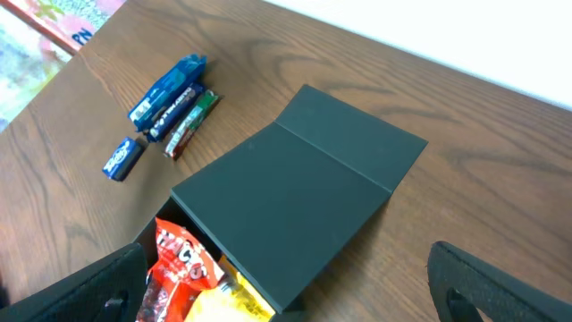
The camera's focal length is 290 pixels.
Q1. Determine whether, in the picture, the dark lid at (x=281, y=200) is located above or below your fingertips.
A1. above

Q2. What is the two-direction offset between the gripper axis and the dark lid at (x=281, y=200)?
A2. 4mm left; 117mm down

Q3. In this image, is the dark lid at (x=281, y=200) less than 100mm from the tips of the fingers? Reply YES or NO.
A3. NO

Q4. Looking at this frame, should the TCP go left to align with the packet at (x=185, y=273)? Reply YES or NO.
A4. YES

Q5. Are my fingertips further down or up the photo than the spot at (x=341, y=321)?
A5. up

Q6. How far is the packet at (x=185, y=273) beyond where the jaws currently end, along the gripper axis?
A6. 184mm

